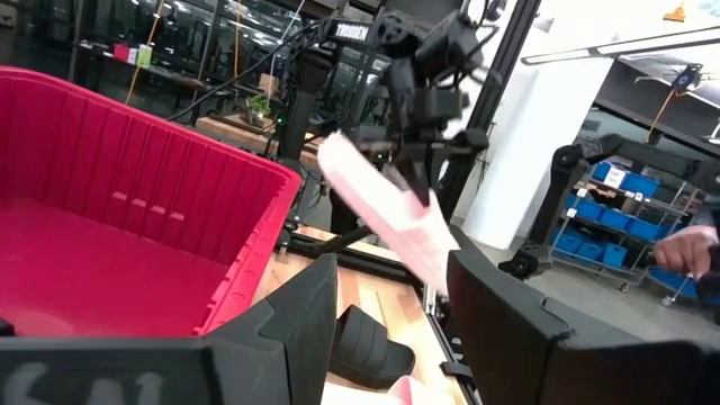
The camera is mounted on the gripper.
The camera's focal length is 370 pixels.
What's the distance between point (167, 179) and point (406, 105)? Use cm. Leave out the unit.
=> 41.0
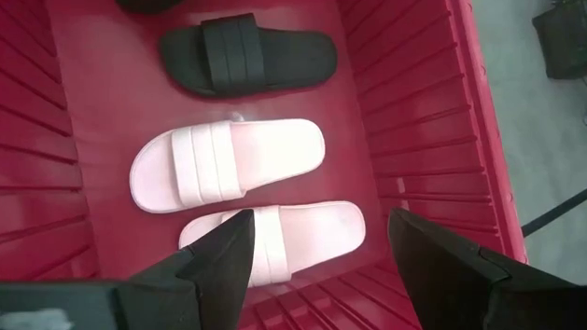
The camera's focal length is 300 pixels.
What's the distance between point (301, 245) and point (560, 138)? Use cm. Leave out the unit.
=> 236.9
